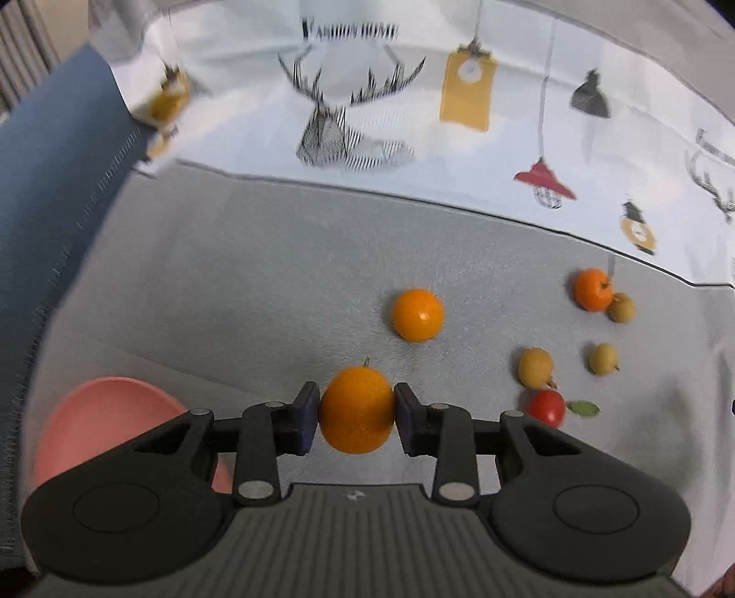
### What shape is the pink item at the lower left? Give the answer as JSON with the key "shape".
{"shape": "round"}

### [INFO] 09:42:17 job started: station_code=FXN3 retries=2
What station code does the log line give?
The station code is FXN3.

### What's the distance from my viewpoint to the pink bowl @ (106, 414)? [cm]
21.0

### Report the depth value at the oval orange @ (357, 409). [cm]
12.9

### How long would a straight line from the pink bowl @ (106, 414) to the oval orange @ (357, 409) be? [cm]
22.3

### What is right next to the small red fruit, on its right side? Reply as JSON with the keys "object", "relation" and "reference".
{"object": "small green leaf-like piece", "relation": "next to", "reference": "small red fruit"}

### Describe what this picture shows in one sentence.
A black gripper has an orange fruit between its fingers above a grey and white cloth printed with deer and lamps, with more small fruits and a pink bowl lying around.

